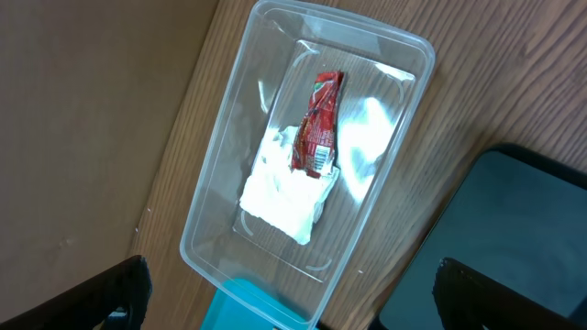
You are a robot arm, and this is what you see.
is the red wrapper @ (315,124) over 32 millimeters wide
Yes
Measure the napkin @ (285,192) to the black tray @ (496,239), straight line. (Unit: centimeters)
Roughly 24 centimeters.
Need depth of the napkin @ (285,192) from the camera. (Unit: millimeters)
It's roughly 387 millimeters from the lens.
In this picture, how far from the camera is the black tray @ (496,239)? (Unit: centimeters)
I'd say 32 centimeters.
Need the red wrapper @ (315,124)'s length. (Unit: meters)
Roughly 0.13 meters at its longest.
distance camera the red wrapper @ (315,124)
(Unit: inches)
Somewhere near 14 inches.
